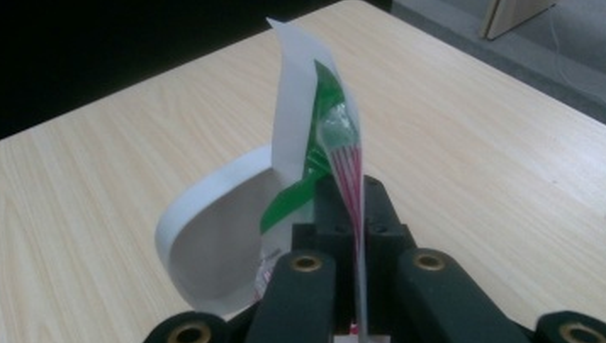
[request] Between the surface at [16, 145] and the surface at [233, 274], what's the distance?
[reply] 37.1 cm
[request] What is the distance between the camera and the surface at [21, 340]?
[reply] 26.7 cm
[request] Farther one, the surface at [426, 289] or the surface at [428, 119]?
[reply] the surface at [428, 119]
[request] Which is nearer to the camera, would you say: the surface at [571, 274] or the surface at [233, 274]?
[reply] the surface at [233, 274]
[request] How far away does the surface at [16, 145] sit from the point where this was shot?
[reply] 39.6 cm
[request] Tell me how far into the scene the surface at [241, 133] sits, measured from the camera.
[reply] 39.3 cm
[request] Report the point-to-point distance between the surface at [426, 289] and the surface at [241, 133].
[reply] 34.8 cm
